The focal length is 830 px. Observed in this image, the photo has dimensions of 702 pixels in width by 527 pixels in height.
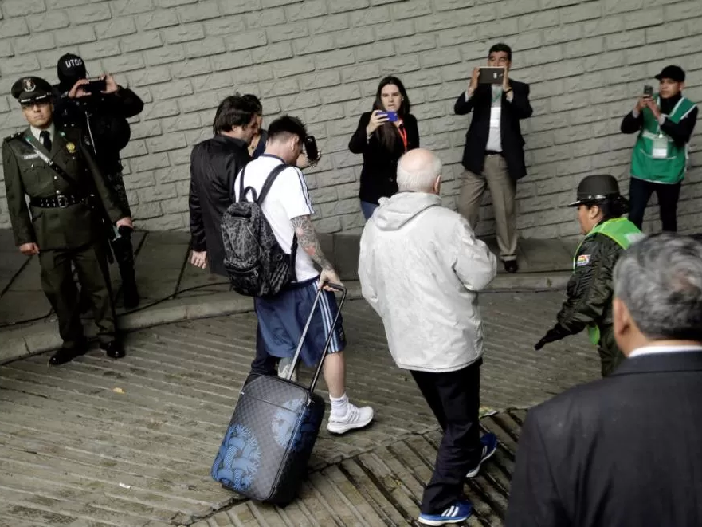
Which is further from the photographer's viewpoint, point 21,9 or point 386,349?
point 21,9

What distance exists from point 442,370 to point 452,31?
458cm

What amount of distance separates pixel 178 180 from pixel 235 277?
353 cm

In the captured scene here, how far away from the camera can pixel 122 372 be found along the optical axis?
5.72 meters

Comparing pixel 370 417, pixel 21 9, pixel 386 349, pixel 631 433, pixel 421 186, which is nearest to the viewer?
pixel 631 433

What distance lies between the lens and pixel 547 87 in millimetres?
7720

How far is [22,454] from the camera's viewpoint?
482 centimetres

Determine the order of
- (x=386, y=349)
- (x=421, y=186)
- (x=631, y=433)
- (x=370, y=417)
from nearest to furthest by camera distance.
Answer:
(x=631, y=433)
(x=421, y=186)
(x=370, y=417)
(x=386, y=349)

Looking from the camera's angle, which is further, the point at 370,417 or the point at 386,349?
the point at 386,349

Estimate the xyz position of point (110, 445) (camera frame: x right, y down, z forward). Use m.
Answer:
(-1.41, 1.06, 4.88)

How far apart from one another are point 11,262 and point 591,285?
5.31 meters

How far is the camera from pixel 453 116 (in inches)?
305

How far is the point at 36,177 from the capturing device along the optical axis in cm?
546

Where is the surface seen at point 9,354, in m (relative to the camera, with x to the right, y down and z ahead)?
(-2.43, 0.65, 5.96)

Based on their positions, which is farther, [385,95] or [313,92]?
[313,92]

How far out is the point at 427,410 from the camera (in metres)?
5.15

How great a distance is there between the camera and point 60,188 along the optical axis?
5.53m

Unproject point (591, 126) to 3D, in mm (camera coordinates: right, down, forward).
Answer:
(2295, -1307, 7904)

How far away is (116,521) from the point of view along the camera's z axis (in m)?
4.23

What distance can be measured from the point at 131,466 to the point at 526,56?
5.09 meters

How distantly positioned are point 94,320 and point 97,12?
9.46 ft

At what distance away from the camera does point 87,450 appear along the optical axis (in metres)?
4.84

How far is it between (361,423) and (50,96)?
289 centimetres
